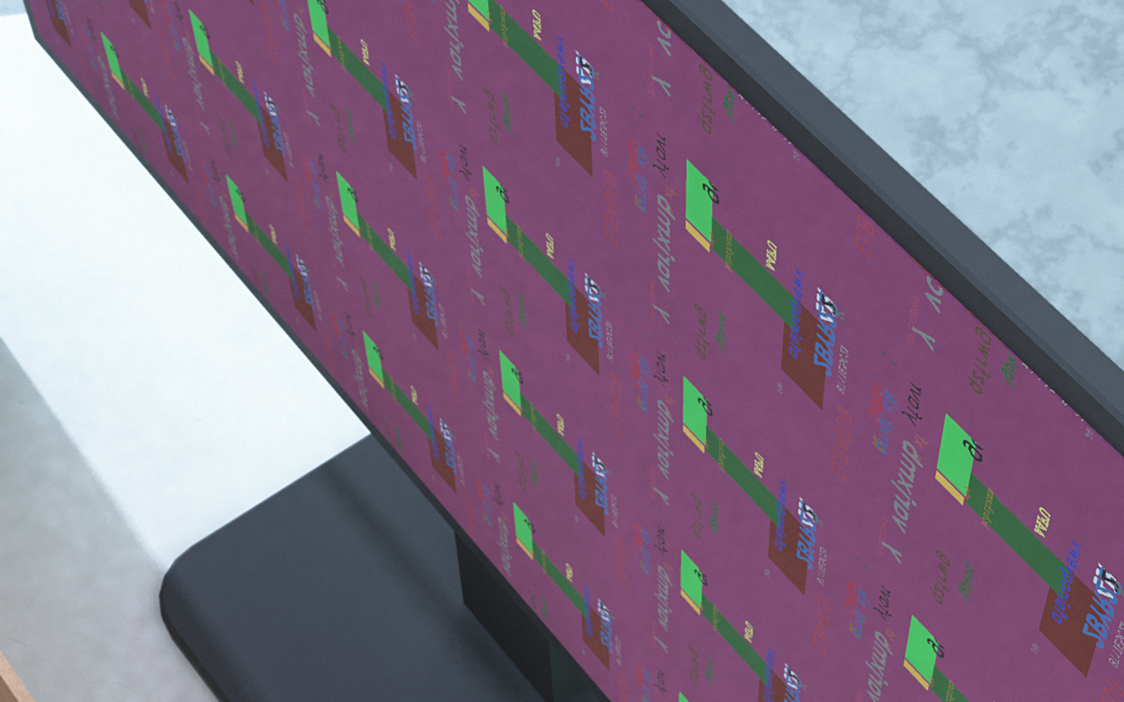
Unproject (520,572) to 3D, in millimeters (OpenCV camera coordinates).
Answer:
(-13, 70, 801)

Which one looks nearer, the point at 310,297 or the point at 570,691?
the point at 310,297

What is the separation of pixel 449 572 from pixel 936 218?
489 mm

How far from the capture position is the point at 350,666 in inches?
35.77

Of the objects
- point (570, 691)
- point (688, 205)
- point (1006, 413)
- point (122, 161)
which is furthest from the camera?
point (122, 161)

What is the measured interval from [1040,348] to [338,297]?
1.283 feet

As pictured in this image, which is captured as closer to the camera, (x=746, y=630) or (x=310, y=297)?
(x=746, y=630)

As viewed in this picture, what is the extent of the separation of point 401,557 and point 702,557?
29.8 centimetres

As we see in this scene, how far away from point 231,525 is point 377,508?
5.4 centimetres

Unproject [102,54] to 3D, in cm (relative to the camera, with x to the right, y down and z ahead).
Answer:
(-16.2, -10.4, 89.5)

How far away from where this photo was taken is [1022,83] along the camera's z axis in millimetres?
1865

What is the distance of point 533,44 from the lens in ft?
1.856

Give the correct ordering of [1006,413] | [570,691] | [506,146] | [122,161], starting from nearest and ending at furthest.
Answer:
[1006,413] < [506,146] < [570,691] < [122,161]

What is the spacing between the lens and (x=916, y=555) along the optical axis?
1.769 ft

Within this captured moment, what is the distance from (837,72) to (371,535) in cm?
101.5

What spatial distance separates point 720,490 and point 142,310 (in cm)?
45.1

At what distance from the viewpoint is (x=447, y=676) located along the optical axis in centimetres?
90.5

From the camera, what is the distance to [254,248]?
862 millimetres

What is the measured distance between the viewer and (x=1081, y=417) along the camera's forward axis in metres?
0.449

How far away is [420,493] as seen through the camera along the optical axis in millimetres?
949

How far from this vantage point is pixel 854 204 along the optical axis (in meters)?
0.478

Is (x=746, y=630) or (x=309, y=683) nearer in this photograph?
(x=746, y=630)

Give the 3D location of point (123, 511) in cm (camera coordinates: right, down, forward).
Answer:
(-16.5, 6.0, 96.0)
